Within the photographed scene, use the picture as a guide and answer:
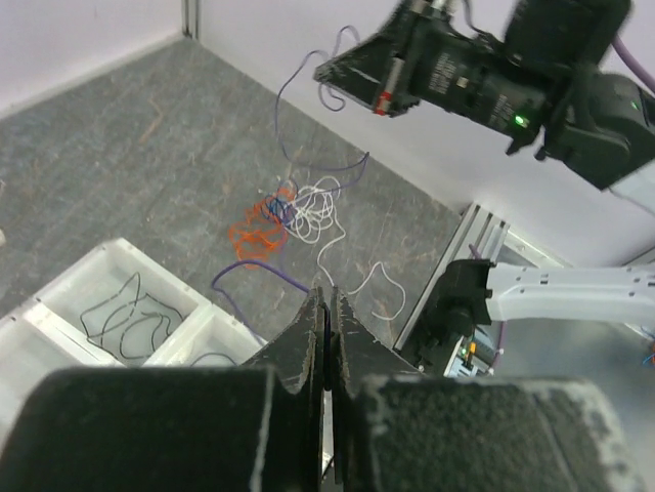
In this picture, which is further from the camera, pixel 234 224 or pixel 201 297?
pixel 234 224

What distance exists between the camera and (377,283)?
652 millimetres

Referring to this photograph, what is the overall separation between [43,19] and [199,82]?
253mm

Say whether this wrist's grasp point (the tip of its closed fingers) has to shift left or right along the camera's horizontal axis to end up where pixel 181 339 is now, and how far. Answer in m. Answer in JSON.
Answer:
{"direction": "left", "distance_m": 0.168}

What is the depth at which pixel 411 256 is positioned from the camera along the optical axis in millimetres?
702

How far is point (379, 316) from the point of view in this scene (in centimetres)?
62.1

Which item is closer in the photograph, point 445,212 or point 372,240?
point 372,240

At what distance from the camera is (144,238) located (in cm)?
58.2

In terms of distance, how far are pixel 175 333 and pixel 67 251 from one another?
0.741ft

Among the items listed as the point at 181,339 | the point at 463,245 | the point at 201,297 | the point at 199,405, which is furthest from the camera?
the point at 463,245

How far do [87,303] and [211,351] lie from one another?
168mm

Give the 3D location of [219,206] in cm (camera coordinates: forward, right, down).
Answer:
(64.7, -18.4, -6.5)

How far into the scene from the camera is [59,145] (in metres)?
0.625

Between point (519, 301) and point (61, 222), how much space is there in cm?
62.1

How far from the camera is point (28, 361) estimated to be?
0.457 meters

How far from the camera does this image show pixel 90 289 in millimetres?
519

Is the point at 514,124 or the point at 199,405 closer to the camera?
the point at 199,405

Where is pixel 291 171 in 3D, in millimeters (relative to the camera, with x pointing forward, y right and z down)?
(731, -78, -137)

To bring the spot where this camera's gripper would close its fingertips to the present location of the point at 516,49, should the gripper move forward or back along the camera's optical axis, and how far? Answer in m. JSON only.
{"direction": "forward", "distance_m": 0.140}

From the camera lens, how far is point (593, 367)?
681 millimetres

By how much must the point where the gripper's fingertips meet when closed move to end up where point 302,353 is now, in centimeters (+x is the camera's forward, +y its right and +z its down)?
(-6.2, -0.4, 0.3)

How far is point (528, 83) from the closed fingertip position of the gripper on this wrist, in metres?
0.263

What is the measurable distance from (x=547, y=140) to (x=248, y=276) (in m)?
0.427

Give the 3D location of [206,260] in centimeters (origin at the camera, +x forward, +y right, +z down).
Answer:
(59.0, -18.8, 2.0)

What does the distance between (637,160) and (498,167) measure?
1.508 feet

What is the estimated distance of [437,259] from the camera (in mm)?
716

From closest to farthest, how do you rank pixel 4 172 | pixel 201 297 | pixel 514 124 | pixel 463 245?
pixel 514 124, pixel 201 297, pixel 4 172, pixel 463 245
